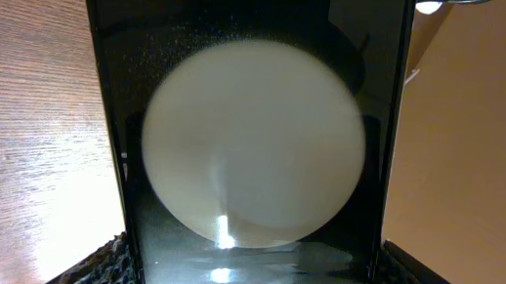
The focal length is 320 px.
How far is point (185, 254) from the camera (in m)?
0.096
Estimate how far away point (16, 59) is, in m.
0.166
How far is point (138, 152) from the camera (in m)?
0.085
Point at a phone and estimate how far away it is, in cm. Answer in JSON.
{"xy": [167, 13], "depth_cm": 7.6}
